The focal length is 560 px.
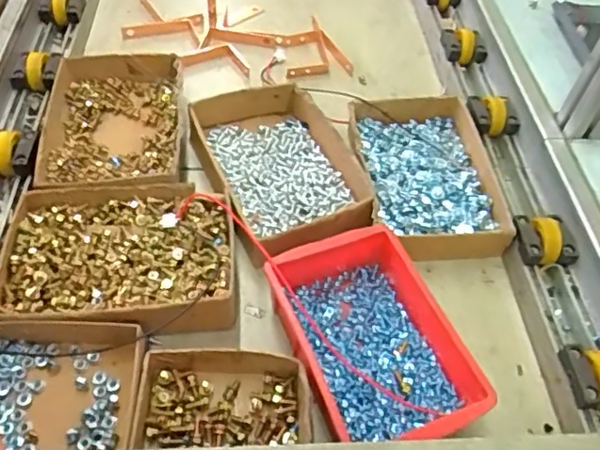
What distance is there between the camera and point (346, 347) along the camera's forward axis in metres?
0.530

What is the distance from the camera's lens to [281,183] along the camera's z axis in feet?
2.102

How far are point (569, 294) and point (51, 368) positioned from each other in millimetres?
491

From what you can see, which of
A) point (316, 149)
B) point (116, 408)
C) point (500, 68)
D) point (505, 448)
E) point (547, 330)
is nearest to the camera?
point (505, 448)

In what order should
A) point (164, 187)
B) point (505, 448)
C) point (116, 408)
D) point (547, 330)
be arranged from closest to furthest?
point (505, 448) < point (116, 408) < point (547, 330) < point (164, 187)

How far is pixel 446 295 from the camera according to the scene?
1.898 ft

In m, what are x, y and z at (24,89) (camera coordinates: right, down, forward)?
(-0.333, -0.163, 0.677)

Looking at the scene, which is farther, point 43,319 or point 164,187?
point 164,187

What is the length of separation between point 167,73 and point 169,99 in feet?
0.143

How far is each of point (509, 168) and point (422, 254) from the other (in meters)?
0.182

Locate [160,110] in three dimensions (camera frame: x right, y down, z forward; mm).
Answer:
(-171, -141, 688)

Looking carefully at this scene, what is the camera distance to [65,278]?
0.519m

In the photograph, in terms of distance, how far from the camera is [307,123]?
27.69 inches

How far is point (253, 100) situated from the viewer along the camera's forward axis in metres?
0.706

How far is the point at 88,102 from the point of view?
0.695 m

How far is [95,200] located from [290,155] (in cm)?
22.8

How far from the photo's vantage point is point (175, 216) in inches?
22.57

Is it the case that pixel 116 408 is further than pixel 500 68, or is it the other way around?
pixel 500 68

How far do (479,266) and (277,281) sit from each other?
0.235 m

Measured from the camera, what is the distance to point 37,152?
593 mm

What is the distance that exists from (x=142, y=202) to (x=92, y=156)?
3.82 inches

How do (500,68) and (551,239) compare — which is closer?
(551,239)

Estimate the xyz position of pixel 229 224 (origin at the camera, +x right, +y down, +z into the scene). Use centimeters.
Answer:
(-7.2, 0.0, 57.1)
